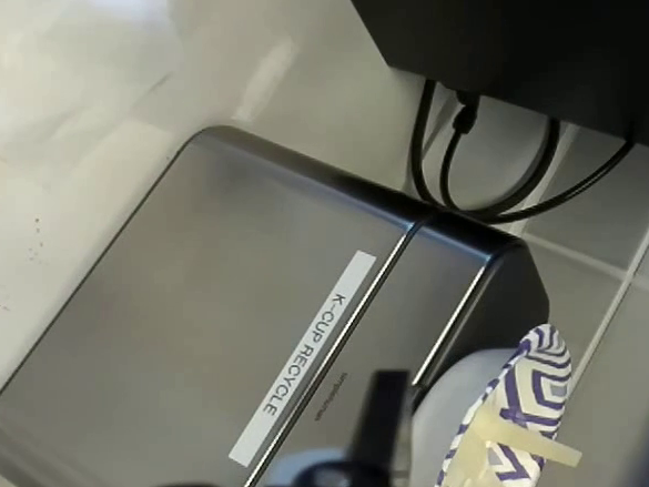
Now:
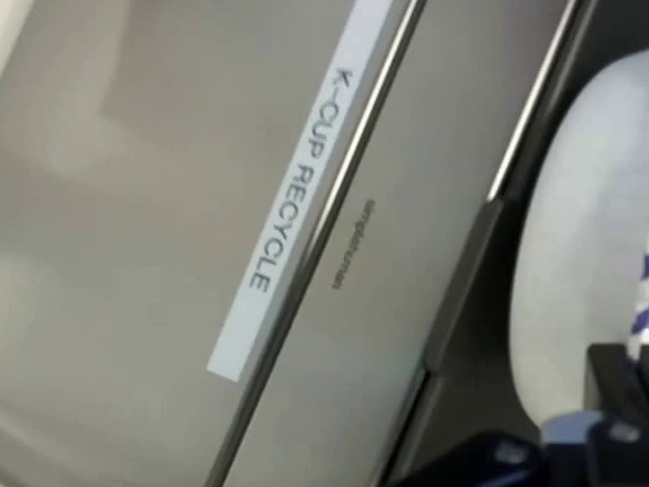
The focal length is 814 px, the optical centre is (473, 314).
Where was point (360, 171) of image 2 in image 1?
[340, 355]
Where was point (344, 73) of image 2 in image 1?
[340, 297]
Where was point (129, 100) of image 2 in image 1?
[198, 282]
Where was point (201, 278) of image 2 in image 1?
[231, 402]
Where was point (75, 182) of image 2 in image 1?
[153, 326]
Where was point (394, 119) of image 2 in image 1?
[365, 329]
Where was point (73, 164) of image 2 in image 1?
[153, 315]
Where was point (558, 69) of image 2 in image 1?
[458, 323]
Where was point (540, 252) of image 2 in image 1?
[435, 420]
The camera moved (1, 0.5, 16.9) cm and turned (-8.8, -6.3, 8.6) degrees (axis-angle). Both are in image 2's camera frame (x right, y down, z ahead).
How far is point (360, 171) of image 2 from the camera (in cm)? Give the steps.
In image 1: (340, 355)
Lens distortion: small
With the camera's turn undone = (340, 355) rotated by (8.8, 6.3, -8.6) degrees = (428, 243)
Shift in y = 243 - 171 = 72 px
Pixels from centre = 243 - 314 = -71 px
Depth = (focal length * move down - pixels from centre * move ahead) / shift = (814 * 0.5 - (-71) * 16.9) / 72 = (407 - (-1199.9)) / 72 = 1606.9 / 72 = 22.3 cm
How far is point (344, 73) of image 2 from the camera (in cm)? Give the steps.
In image 1: (340, 297)
Lens distortion: small
With the camera's turn undone = (340, 297) rotated by (8.8, 6.3, -8.6) degrees = (419, 185)
Shift in y = 185 - 73 = 112 px
Pixels from centre = 185 - 314 = -129 px
Depth = (focal length * move down - pixels from centre * move ahead) / shift = (814 * 0.5 - (-129) * 16.9) / 112 = (407 - (-2180.1)) / 112 = 2587.1 / 112 = 23.1 cm
